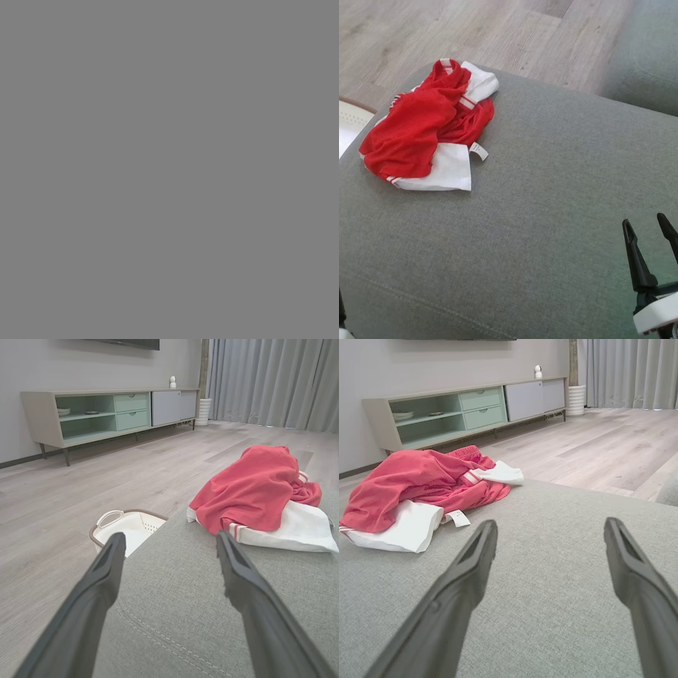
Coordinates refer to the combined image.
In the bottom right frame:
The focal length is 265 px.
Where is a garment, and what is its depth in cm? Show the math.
Pixel: (417, 486)
Endpoints: (348, 502), (494, 465)
Size in the image = √((494 - 348)² + (502 - 465)²) = 151 px
Physical size ≈ 24.6 cm
Depth = focal length · physical size / size in the image = 265 · 24.6 / 151 = 43.2 cm
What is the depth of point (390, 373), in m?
2.007
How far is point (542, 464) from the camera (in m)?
1.853
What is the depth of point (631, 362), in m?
3.567
